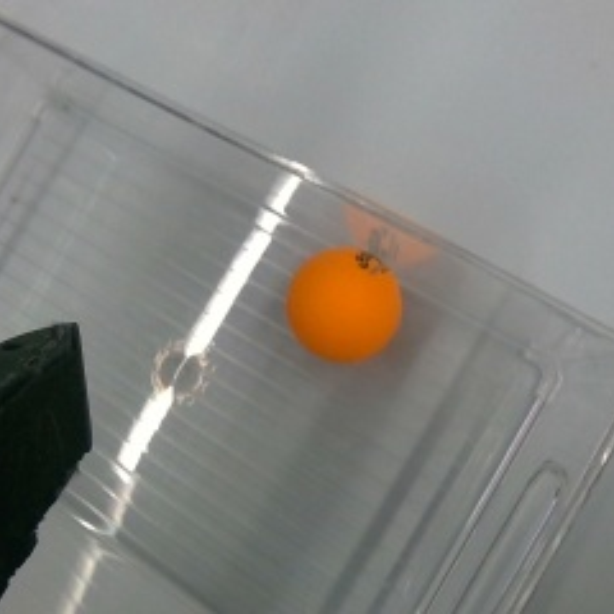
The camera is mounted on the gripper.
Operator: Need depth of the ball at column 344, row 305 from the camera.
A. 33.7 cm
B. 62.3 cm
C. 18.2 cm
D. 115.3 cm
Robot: C
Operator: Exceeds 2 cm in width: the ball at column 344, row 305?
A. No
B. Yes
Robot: B
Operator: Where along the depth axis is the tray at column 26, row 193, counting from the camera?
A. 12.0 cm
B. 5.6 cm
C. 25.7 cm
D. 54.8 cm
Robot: C
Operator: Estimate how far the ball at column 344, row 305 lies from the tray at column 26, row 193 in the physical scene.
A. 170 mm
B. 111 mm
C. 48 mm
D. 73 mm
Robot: A
